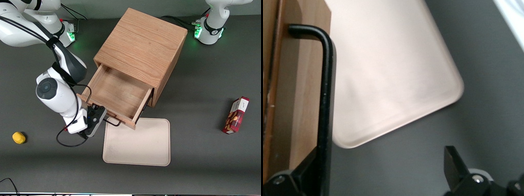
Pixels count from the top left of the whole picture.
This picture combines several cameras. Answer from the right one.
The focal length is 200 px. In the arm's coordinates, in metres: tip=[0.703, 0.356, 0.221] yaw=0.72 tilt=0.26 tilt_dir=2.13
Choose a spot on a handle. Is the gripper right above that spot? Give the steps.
Handle: pixel (325, 112)
Where the gripper would land: (387, 124)
Error right in the image ≈ -0.035 m
Error up in the image ≈ 0.030 m
Image right, in the arm's axes = (cos(yaw), sin(yaw)) = (cos(0.72), sin(0.72)) = (0.752, 0.659)
Image up, in the arm's axes = (-sin(yaw), cos(yaw)) = (-0.659, 0.752)
Move = error right × image right + error up × image up = -0.035 × (0.752, 0.659) + 0.030 × (-0.659, 0.752) = (-0.046, -0.001) m
New position = tip + move = (0.703, 0.356) + (-0.046, -0.001) = (0.657, 0.355) m
Distance to move = √((-0.046)² + (-0.001)²) = 0.046 m
Lined up (within 0.02 m)? 0.046 ≥ 0.02, so no
